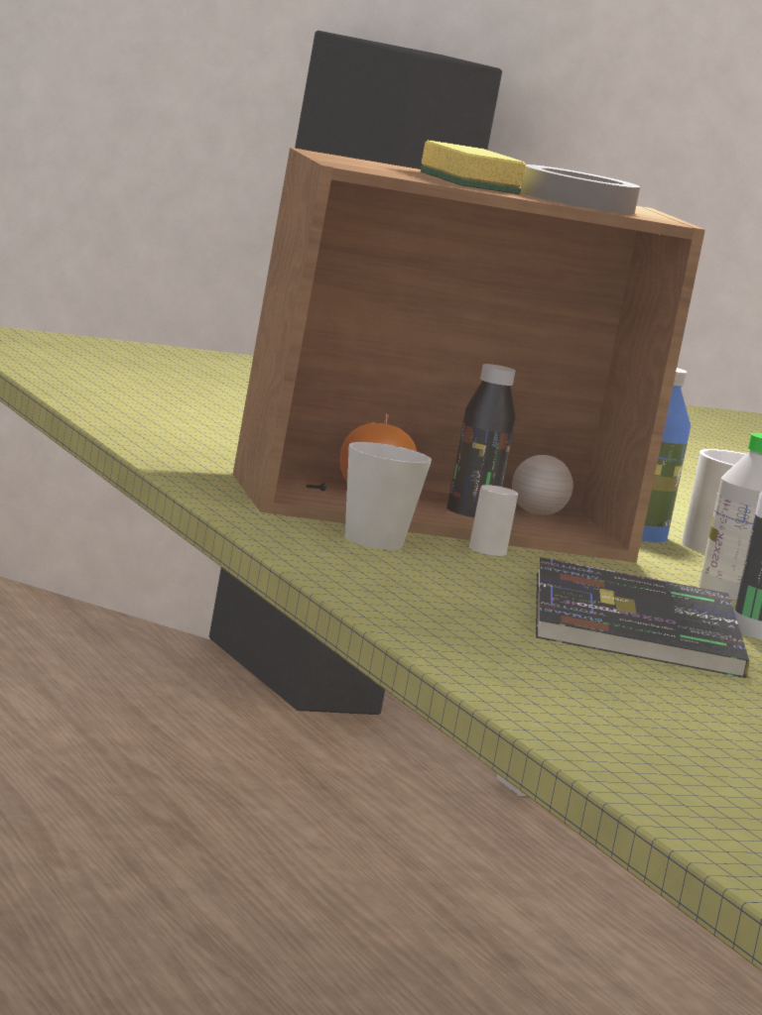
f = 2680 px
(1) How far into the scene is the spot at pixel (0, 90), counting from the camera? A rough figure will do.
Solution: 5.5 m
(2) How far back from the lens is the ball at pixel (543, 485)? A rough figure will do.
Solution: 2.5 m
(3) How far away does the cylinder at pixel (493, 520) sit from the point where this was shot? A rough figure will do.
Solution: 2.3 m
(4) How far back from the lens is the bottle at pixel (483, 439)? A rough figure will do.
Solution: 2.4 m
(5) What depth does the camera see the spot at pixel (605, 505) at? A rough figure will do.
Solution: 2.5 m
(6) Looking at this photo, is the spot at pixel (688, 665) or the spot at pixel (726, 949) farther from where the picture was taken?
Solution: the spot at pixel (726, 949)
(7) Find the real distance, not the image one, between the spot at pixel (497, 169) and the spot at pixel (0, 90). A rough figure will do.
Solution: 3.3 m
